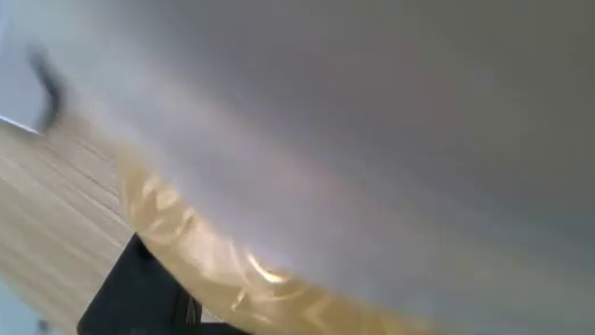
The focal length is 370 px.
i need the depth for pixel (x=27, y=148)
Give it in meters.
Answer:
It's about 0.206 meters away.
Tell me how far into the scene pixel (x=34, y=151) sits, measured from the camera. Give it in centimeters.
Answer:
It's roughly 20.5 centimeters from the lens.
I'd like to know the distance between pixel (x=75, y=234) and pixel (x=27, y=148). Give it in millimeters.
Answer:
Around 61 millimeters, point to point.
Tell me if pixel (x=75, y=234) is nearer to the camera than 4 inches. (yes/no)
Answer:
no
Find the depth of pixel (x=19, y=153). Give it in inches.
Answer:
The depth is 8.1 inches.
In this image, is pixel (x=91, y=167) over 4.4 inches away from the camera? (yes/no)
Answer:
yes
